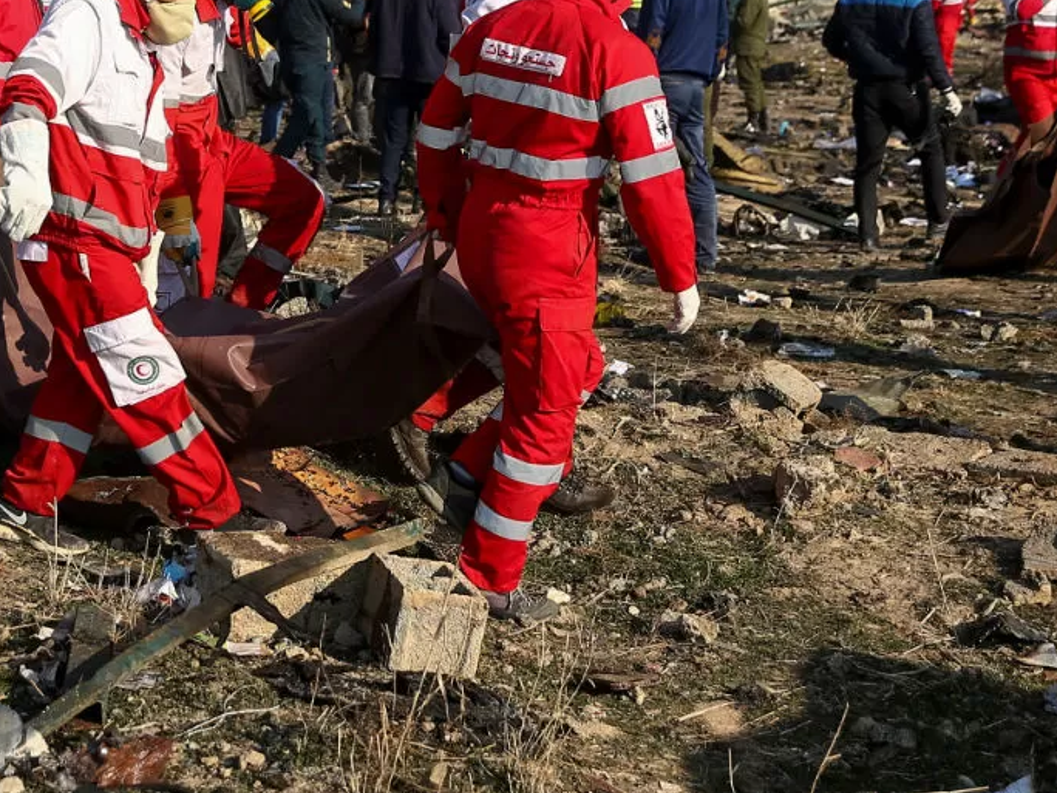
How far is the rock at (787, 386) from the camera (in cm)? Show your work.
Edge pixels: (758, 363), (815, 406)
True size ≈ 27.1 cm
Apparent size = √((815 - 758)² + (406 - 363)²) = 71 px
Focal length ≈ 1840 px
Depth = focal length · true size / apparent size = 1840 · 27.1 / 71 = 702.3 cm
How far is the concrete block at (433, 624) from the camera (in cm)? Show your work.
Edge pixels: (362, 616), (488, 616)
True size ≈ 29.8 cm
Apparent size = 488 - 362 = 126 px
Depth = focal length · true size / apparent size = 1840 · 29.8 / 126 = 435.2 cm
